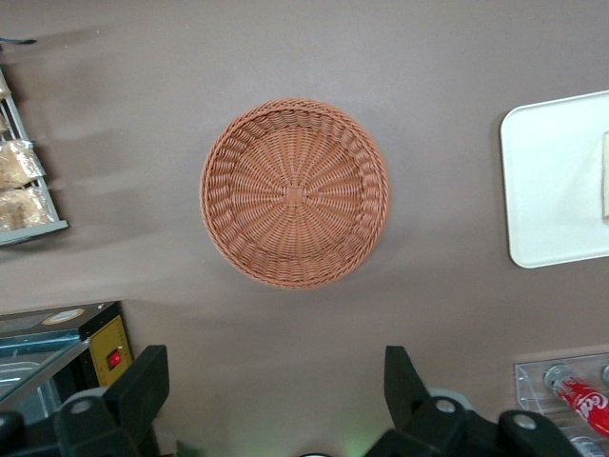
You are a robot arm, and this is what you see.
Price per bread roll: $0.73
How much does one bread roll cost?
One bread roll costs $0.73.
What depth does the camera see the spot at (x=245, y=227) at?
24.7 in.
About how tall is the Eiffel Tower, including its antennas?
The Eiffel Tower is about 330 metres tall.
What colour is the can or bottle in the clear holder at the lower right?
Red with white lettering
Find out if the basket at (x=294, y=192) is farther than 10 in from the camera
Yes
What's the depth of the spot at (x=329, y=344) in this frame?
It's 26.2 in away.
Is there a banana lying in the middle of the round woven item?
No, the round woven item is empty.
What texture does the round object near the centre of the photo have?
Woven wicker
